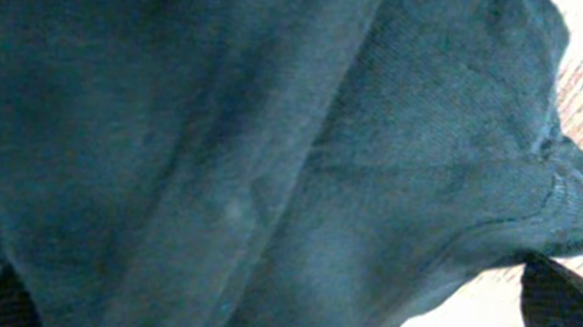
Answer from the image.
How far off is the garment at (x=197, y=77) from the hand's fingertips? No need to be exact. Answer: Roughly 0.05 m.
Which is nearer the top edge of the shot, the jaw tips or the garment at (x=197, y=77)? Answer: The garment at (x=197, y=77).
